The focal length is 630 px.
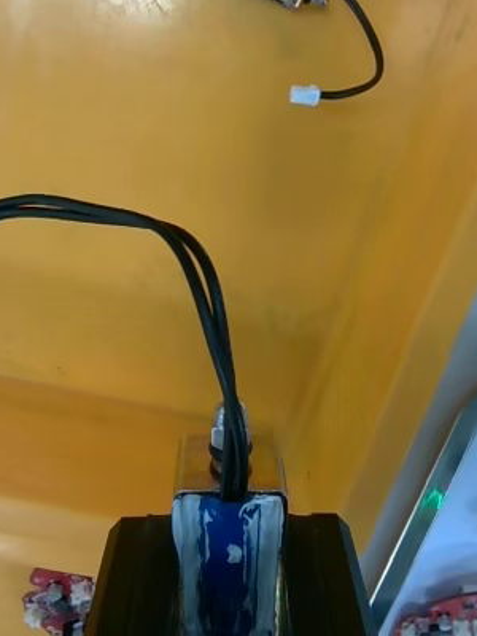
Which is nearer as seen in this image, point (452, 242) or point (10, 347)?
point (452, 242)

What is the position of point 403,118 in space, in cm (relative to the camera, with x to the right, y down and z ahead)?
(6.5, -7.8, 23.8)

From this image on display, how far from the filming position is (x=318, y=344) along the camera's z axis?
284 mm

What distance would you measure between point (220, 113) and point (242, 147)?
1.6 cm

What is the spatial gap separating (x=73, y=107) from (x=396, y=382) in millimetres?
154

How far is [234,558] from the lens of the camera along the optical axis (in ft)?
0.318

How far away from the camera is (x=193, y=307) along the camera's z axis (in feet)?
0.882

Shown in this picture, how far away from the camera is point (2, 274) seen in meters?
0.259

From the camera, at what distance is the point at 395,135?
241mm

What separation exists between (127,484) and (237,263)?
0.098 m

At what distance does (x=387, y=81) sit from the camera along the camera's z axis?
0.231 m

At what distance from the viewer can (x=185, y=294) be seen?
0.269 meters

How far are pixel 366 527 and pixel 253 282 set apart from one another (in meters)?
0.104

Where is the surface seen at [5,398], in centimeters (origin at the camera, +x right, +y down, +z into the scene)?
(-10.0, 3.4, 27.4)

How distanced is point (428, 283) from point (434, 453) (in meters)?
0.110

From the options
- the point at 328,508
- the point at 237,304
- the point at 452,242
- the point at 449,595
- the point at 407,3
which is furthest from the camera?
the point at 449,595

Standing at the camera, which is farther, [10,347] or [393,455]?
[10,347]

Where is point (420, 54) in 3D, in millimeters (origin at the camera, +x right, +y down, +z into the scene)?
(69, -100, 227)

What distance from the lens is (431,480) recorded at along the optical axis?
28.6 centimetres

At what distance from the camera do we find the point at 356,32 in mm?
222

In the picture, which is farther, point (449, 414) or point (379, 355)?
point (449, 414)

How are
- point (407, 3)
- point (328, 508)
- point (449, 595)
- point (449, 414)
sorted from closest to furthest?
point (407, 3) → point (328, 508) → point (449, 414) → point (449, 595)

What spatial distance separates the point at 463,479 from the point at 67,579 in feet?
0.657
